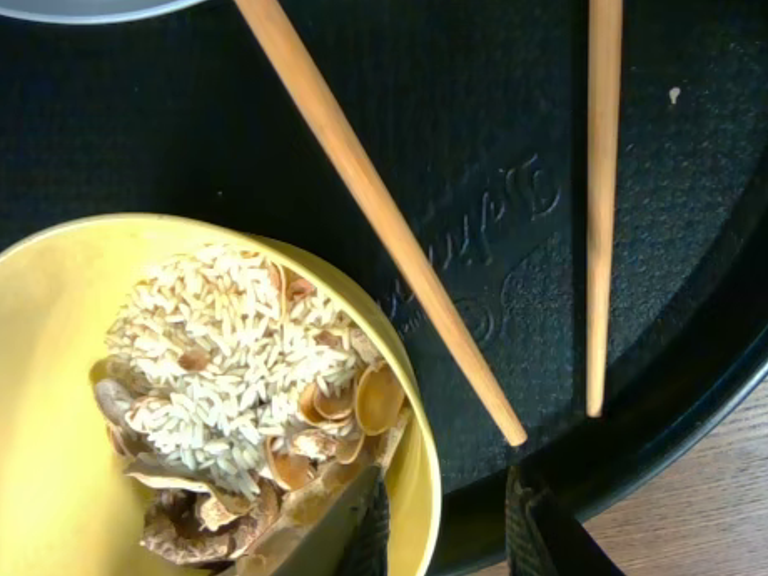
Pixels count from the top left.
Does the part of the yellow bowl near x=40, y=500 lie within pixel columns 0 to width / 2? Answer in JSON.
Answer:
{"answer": "yes"}
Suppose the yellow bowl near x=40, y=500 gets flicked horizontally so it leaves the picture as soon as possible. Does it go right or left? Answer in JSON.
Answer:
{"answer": "left"}
